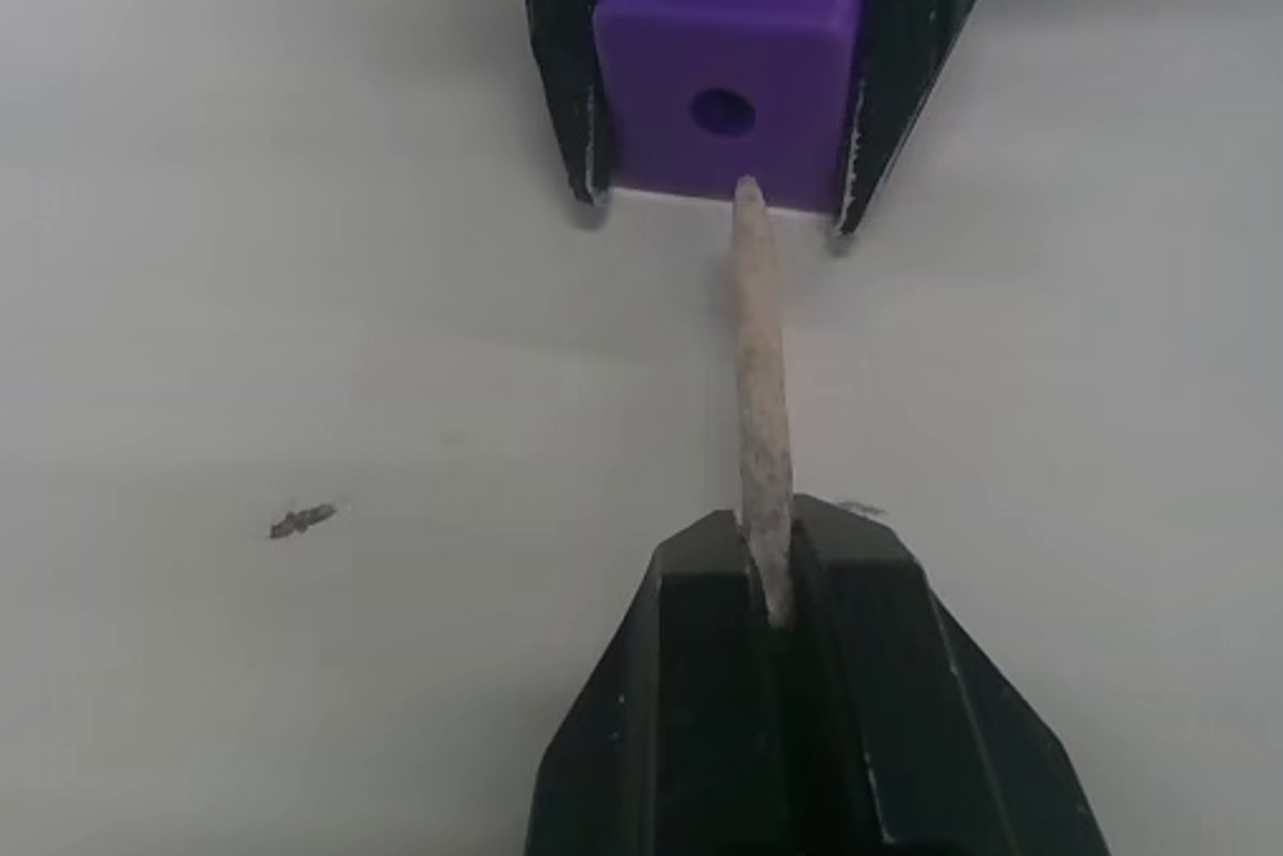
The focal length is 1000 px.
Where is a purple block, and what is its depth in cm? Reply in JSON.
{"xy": [728, 8], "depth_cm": 10.8}
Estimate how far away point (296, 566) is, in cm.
10.9
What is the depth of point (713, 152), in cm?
12.3
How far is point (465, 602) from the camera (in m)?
0.104
